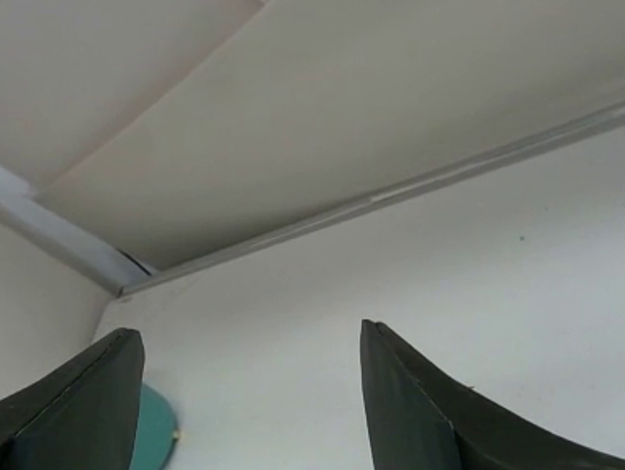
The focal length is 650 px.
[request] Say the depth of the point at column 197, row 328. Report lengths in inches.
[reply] approximately 36.3 inches
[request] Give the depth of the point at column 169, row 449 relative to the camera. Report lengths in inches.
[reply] approximately 31.3 inches
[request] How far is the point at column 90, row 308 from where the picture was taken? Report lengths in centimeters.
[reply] approximately 111.7 centimeters
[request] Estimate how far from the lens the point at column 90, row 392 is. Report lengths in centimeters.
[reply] approximately 10.4 centimeters
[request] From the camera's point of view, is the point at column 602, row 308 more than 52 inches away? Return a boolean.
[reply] false
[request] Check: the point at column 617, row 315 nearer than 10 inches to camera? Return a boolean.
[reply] false
